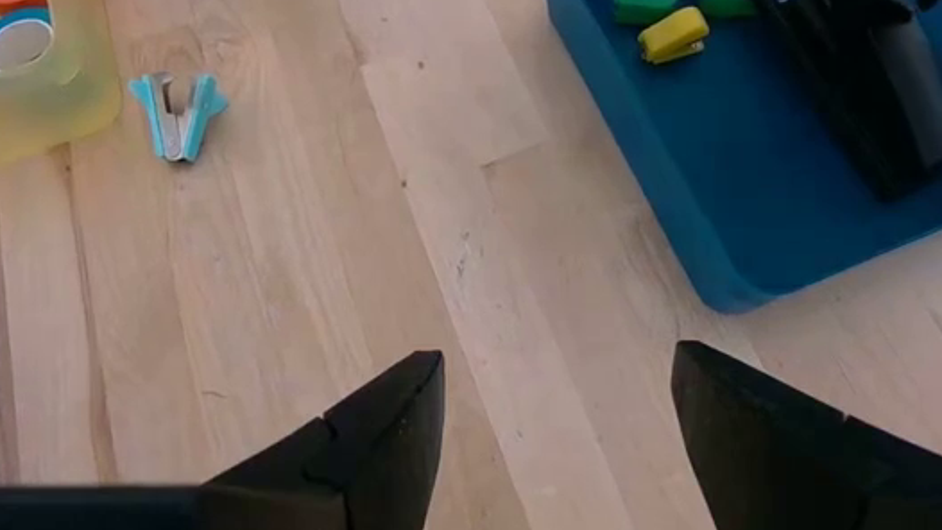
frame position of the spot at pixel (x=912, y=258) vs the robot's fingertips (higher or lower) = higher
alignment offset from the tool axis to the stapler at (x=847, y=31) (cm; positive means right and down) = +18.0, -6.5
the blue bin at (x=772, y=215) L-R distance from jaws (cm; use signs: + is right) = +14.2
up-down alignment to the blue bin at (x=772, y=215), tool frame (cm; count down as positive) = +3.3
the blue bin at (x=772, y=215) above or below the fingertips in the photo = above
